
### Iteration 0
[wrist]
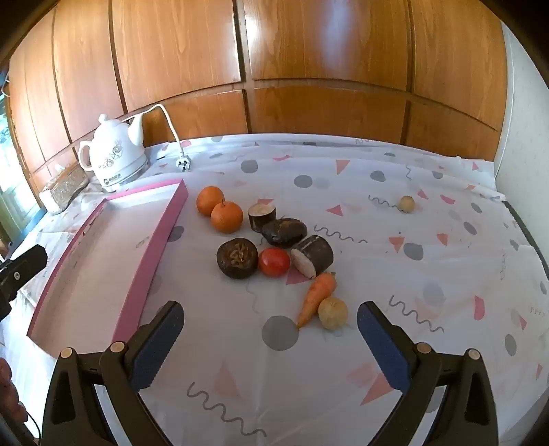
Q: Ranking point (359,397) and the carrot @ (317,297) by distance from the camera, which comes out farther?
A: The carrot @ (317,297)
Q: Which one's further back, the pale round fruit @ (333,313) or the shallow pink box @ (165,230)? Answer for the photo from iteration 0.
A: The shallow pink box

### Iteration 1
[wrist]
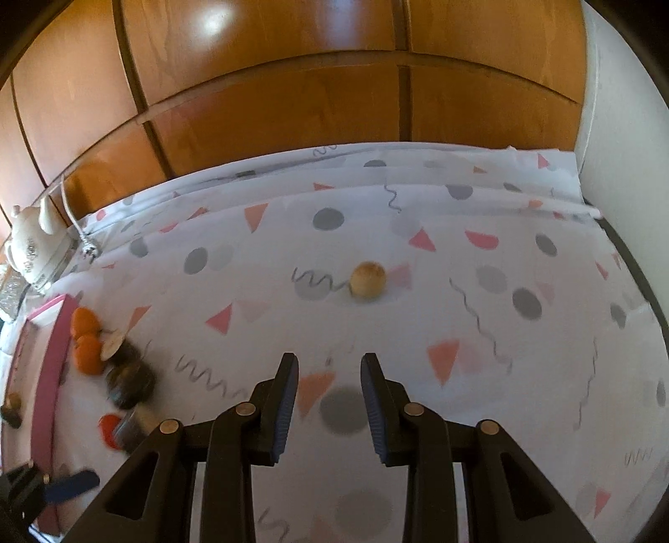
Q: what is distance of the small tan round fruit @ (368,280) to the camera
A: ~0.179 m
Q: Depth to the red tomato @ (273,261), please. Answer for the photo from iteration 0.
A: ~0.198 m
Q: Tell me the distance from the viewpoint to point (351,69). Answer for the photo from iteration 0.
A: ~0.323 m

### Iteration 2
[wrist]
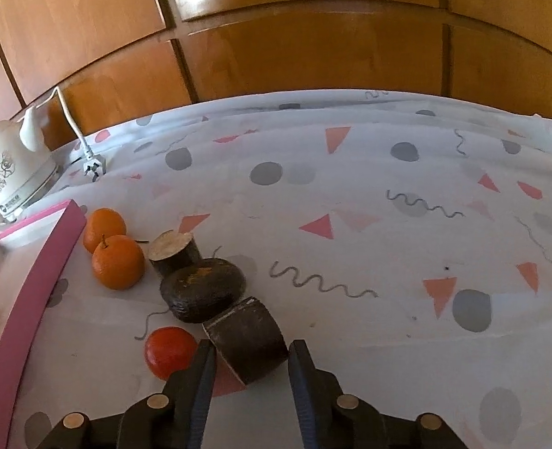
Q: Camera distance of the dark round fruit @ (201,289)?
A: ~0.143 m

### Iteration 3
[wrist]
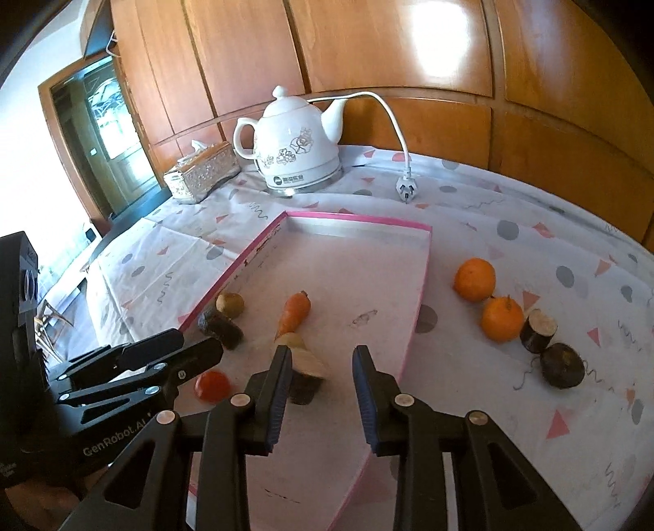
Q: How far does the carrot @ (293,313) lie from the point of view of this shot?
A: ~0.211 m
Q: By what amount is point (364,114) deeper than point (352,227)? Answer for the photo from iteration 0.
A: ~0.140 m

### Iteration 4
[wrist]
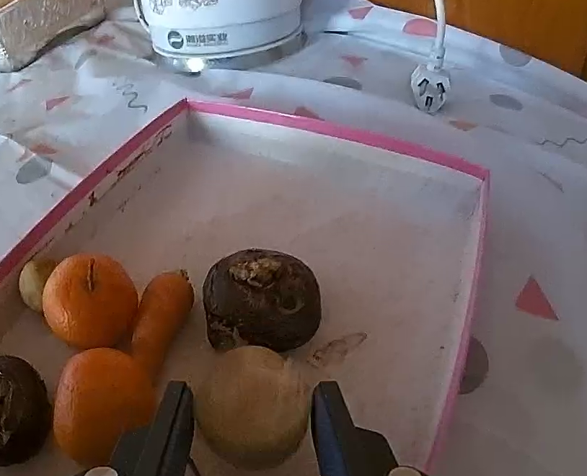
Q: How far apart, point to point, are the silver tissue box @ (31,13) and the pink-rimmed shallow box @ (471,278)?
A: ~0.544 m
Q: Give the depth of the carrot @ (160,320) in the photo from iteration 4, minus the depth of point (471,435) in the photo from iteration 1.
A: 0.097 m
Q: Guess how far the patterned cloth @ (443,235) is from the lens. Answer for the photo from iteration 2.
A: ~0.183 m
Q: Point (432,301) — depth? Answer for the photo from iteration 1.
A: ~0.180 m
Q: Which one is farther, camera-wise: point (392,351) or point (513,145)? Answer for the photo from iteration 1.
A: Point (513,145)
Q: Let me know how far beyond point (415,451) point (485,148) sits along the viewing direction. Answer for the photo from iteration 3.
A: ~0.264 m
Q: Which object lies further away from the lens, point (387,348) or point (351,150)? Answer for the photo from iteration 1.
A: Point (351,150)
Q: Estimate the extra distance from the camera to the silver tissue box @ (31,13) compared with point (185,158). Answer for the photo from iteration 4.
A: ~0.156 m
